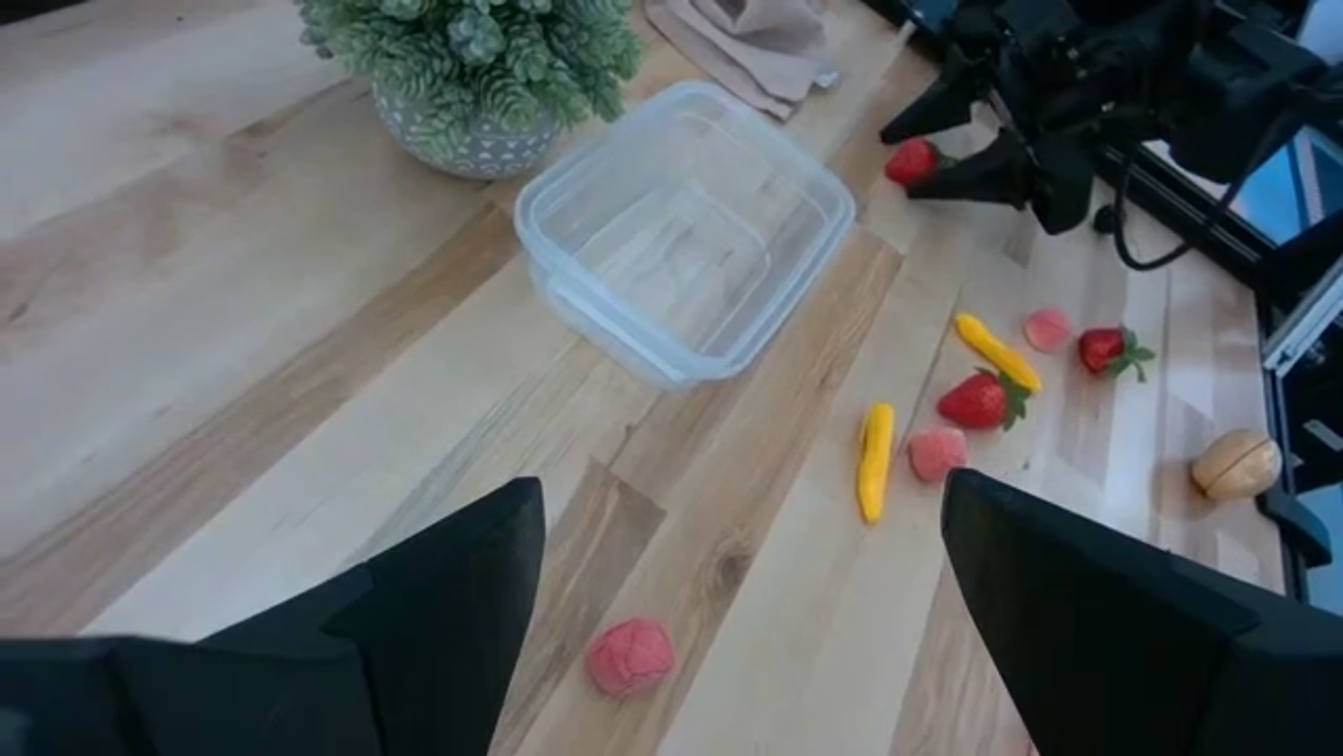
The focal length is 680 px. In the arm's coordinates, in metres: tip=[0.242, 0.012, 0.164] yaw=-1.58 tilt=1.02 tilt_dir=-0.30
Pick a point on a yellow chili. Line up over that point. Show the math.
Yellow chili: at (876, 460)
Where the gripper would land: (506, 692)
Gap right in the image: about 0.166 m
Gap up in the image: about 0.118 m
Image right, in the arm's axes = (cos(yaw), sin(yaw)) = (cos(-1.58), sin(-1.58)) = (-0.009, -1.000)
Image up, in the arm's axes = (-sin(yaw), cos(yaw)) = (1.000, -0.009)
Move = gap right * image right + gap up * image up = 0.166 * (-0.009, -1.000) + 0.118 * (1.000, -0.009) = (0.117, -0.167) m
New position = tip + move = (0.242, 0.012) + (0.117, -0.167) = (0.359, -0.155) m
Distance to move = sqrt(0.117^2 + (-0.167)^2) = 0.204 m
Lined up to begin with (within 0.02 m)? 0.204 >= 0.02, so no
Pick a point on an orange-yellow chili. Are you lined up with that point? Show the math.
Orange-yellow chili: at (997, 351)
Where the gripper would land: (506, 692)
Gap right in the image: about 0.274 m
Gap up in the image: about 0.215 m
Image right, in the arm's axes = (cos(yaw), sin(yaw)) = (cos(-1.58), sin(-1.58)) = (-0.009, -1.000)
Image up, in the arm's axes = (-sin(yaw), cos(yaw)) = (1.000, -0.009)
Move = gap right * image right + gap up * image up = 0.274 * (-0.009, -1.000) + 0.215 * (1.000, -0.009) = (0.213, -0.276) m
New position = tip + move = (0.242, 0.012) + (0.213, -0.276) = (0.455, -0.264) m
Distance to move = sqrt(0.213^2 + (-0.276)^2) = 0.349 m
Lined up (within 0.02 m)? 0.349 >= 0.02, so no
